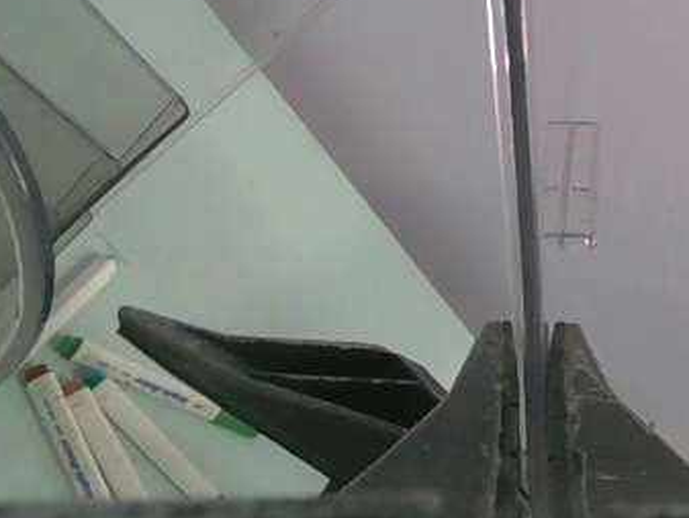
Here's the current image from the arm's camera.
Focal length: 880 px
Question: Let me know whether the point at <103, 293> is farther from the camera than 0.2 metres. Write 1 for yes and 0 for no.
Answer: 1

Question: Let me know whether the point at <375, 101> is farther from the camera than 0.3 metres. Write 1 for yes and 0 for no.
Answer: 1

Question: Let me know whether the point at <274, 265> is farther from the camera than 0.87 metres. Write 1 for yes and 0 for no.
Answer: 0

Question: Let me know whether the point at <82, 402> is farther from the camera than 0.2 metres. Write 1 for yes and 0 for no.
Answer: 1

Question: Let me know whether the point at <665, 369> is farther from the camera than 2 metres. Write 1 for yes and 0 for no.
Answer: 0

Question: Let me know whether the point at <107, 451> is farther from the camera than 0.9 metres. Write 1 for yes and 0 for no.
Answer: 0

